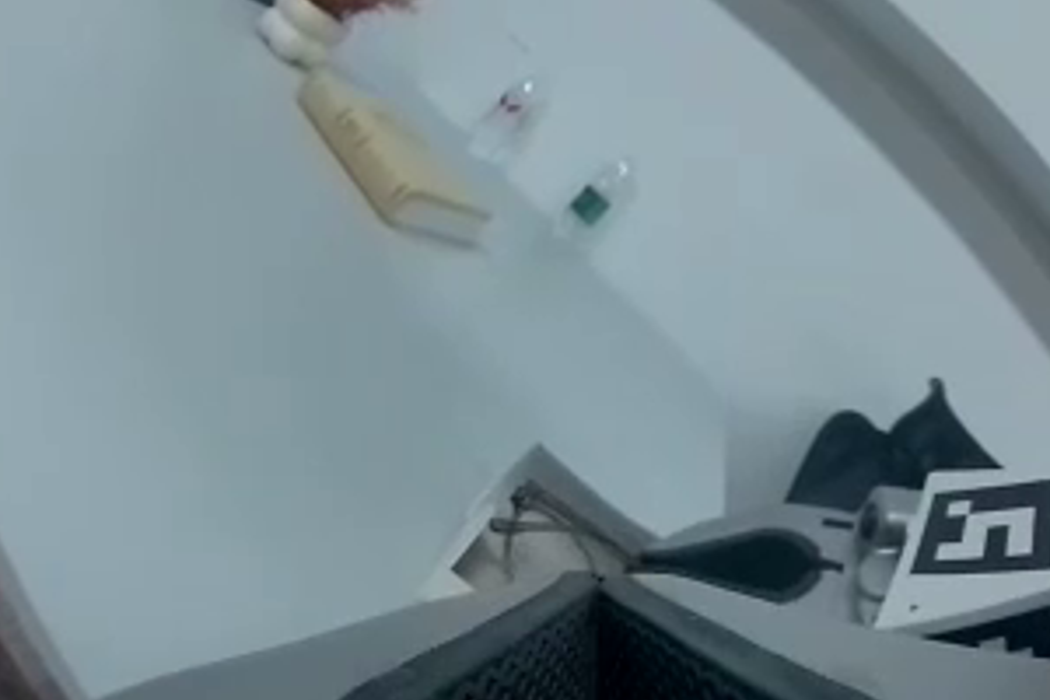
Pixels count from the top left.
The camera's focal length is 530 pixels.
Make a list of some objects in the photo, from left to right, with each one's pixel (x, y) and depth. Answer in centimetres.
yellow book: [400, 176], 46.9 cm
clear plastic bottle: [512, 117], 102.5 cm
clear plastic bottle: [607, 197], 101.5 cm

